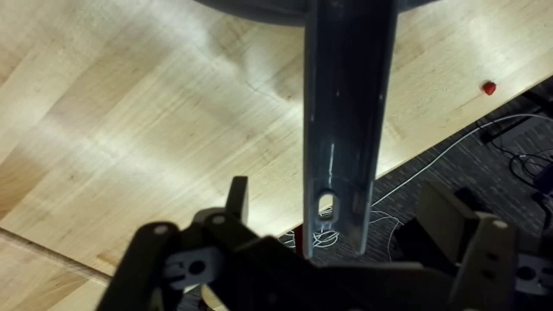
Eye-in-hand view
depth reading for pixel 379,234 (centimetres): 194.4
sensor-to-pixel 81,133 distance (centimetres): 21.3
excess range of pixel 518,144 relative to pixel 173,80 (centimetres): 124.0
pixel 81,133 distance from pixel 514,84 (centimetres): 29.4
camera depth of pixel 504,54 (centimetres): 20.2
